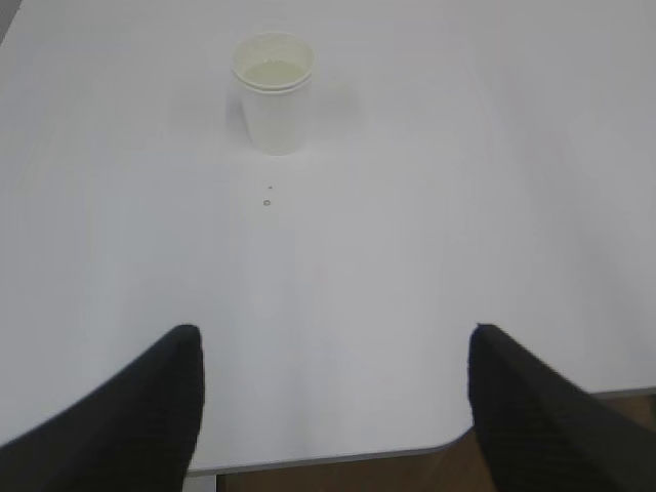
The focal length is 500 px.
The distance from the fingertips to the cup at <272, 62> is 38.6 cm.
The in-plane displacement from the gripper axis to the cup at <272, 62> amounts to 5.5 cm to the left and 5.0 cm up.
